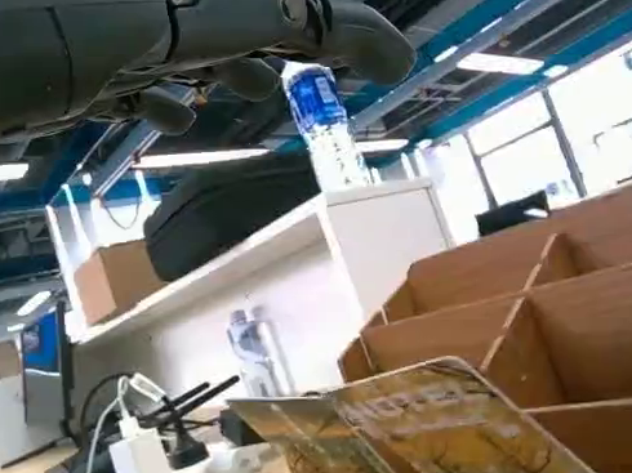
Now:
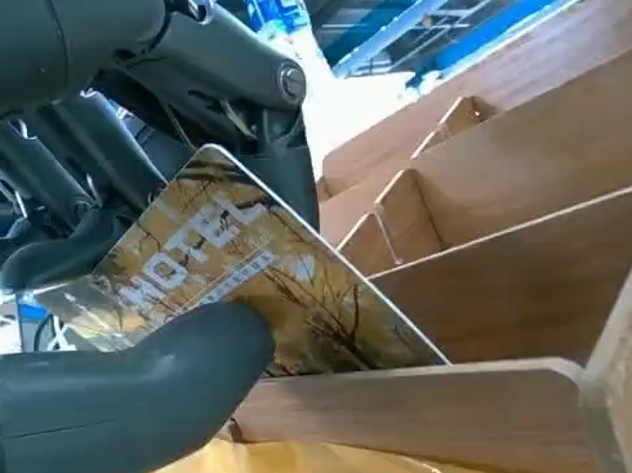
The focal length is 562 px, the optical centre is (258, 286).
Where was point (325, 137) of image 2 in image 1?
[362, 224]
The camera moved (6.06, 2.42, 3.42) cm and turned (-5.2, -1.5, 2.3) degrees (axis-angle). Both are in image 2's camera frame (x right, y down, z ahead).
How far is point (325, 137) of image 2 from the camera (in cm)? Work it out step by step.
In image 1: (362, 224)
Lens distortion: small
Corrected for the turn = (362, 224) rotated by (5.2, 1.5, -2.3) degrees = (375, 167)
Disparity in x = 375 - 325 = 50 px
Pixels from centre = 375 - 258 = 117 px
Depth = (focal length * move right - pixels from centre * move ahead) / disparity = (562 * 6.06 - 117 * 3.42) / 50 = (3405.72 - 400.14) / 50 = 3005.58 / 50 = 60.1 cm
